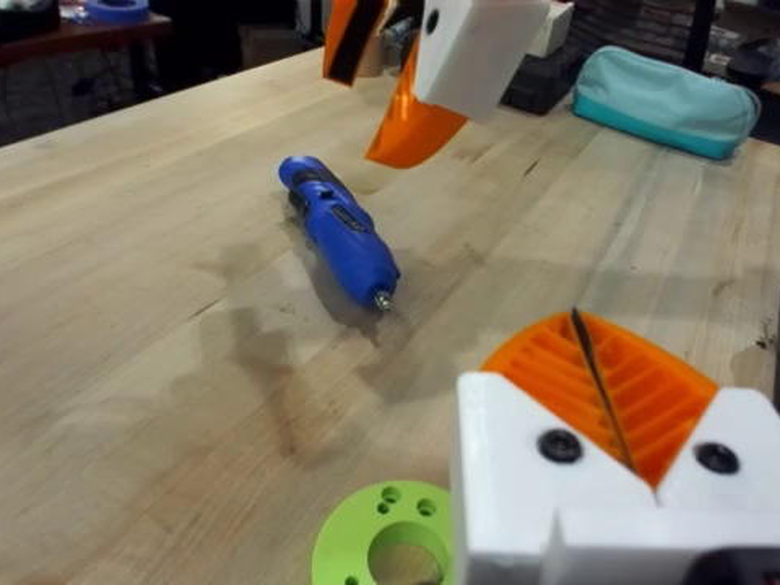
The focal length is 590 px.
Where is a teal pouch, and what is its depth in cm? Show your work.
Pixel: (665, 98)
Endpoints: (578, 76), (752, 130)
Span in pixels = √((752 − 578)² + (130 − 76)²) = 182 px
Real span ≈ 23.6 cm
Distance = focal length × real span / span in pixels = 590 × 23.6 / 182 = 76.5 cm
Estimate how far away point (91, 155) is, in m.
0.582
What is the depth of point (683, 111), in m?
0.770
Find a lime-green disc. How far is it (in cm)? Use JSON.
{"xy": [379, 537], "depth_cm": 29.3}
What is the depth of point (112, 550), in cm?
28.6
